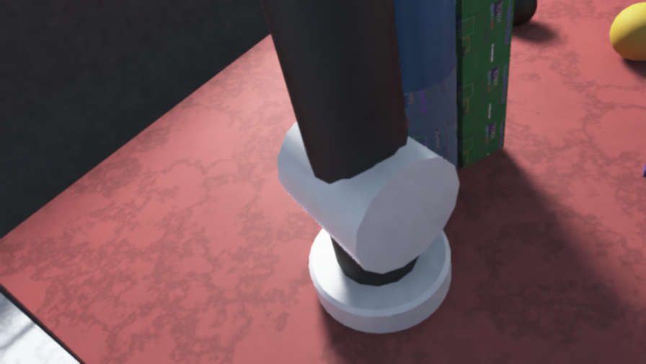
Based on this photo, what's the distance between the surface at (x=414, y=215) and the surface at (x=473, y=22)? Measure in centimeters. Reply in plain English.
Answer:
Straight-line distance, the surface at (x=414, y=215) to the surface at (x=473, y=22): 20 cm.
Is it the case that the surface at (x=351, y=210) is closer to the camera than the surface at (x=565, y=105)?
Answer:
Yes
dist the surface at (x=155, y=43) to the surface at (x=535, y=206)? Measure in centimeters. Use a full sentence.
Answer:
The real-world distance between the surface at (x=155, y=43) and the surface at (x=535, y=206) is approximately 71 cm.
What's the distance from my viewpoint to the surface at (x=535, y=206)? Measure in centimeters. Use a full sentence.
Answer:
From where the picture was taken, the surface at (x=535, y=206) is about 50 cm away.
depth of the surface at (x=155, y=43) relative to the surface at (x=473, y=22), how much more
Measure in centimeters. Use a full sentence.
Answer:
The front-to-back separation from the surface at (x=473, y=22) back to the surface at (x=155, y=43) is 46 cm.
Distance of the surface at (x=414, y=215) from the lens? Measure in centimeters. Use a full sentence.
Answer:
The surface at (x=414, y=215) appears at a camera distance of 36 cm.
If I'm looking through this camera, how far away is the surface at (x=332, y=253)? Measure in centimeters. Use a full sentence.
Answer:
The depth at the surface at (x=332, y=253) is 46 cm.
